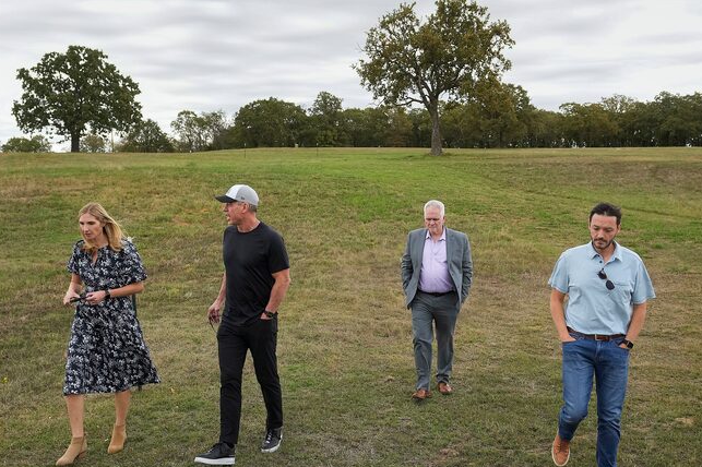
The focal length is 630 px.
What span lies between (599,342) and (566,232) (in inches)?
637

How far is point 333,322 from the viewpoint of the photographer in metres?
10.7

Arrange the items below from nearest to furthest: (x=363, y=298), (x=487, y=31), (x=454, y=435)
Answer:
1. (x=454, y=435)
2. (x=363, y=298)
3. (x=487, y=31)

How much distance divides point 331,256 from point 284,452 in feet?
35.6

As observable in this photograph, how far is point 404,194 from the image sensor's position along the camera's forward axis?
81.8ft

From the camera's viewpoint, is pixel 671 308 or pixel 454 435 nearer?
pixel 454 435

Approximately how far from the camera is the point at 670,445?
5835mm

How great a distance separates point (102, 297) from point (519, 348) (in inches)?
241

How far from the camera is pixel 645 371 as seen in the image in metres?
8.09

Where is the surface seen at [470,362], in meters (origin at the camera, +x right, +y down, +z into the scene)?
(1.60, 1.74, 8.56)

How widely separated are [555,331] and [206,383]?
5.67 meters

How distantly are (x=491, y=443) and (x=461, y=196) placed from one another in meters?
20.0

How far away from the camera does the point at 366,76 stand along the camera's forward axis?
138 ft

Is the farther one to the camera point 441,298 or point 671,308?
point 671,308

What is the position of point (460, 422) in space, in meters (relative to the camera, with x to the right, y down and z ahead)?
(1.10, 1.92, 6.43)

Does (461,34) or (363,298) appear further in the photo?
(461,34)

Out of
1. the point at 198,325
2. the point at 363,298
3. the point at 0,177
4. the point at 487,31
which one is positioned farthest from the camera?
the point at 487,31

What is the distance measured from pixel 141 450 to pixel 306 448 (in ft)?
4.93

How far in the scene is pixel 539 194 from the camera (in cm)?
2821

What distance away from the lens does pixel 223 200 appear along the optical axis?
534 cm

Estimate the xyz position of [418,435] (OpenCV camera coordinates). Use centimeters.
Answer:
(65, 195, 612)

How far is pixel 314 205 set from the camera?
22.4 meters

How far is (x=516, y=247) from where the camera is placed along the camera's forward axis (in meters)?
17.7
